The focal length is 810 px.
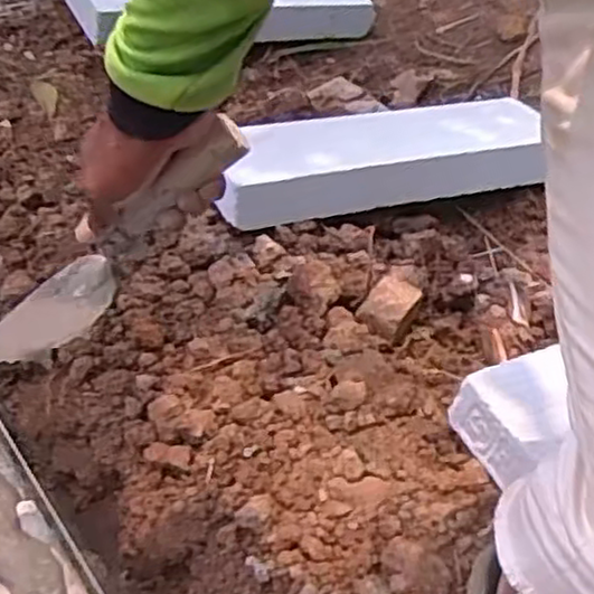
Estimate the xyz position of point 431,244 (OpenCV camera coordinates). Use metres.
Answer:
(0.199, -0.078, 1.197)

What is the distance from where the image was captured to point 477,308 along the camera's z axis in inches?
46.65

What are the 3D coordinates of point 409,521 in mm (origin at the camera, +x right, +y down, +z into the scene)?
(116, 230, 829)

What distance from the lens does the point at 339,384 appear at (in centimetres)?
93.7

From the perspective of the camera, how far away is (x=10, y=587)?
28.96 inches

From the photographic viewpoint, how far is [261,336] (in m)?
1.057

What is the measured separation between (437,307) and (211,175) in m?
0.646

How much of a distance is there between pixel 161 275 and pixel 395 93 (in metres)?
0.703

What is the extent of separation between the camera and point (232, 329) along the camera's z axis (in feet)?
3.482

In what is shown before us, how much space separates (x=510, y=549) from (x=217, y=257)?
72.8cm

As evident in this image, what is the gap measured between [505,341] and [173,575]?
1.835 ft

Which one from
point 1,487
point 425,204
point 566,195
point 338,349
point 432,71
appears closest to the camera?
point 566,195

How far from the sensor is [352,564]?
79.8cm

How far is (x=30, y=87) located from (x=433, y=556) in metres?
1.063

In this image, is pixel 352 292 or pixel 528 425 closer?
pixel 528 425

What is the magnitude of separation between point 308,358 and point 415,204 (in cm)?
39.0

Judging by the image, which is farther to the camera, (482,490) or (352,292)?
(352,292)

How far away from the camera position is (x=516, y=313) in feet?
3.932

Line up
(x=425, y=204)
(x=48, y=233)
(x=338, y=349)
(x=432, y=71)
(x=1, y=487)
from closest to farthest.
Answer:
1. (x=1, y=487)
2. (x=338, y=349)
3. (x=48, y=233)
4. (x=425, y=204)
5. (x=432, y=71)

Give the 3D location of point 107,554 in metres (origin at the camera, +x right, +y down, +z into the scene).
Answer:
(-0.217, 0.296, 0.937)

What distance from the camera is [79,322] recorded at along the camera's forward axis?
63.3 cm

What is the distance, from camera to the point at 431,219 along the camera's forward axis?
1.276 metres

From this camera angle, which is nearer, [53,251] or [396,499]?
[396,499]
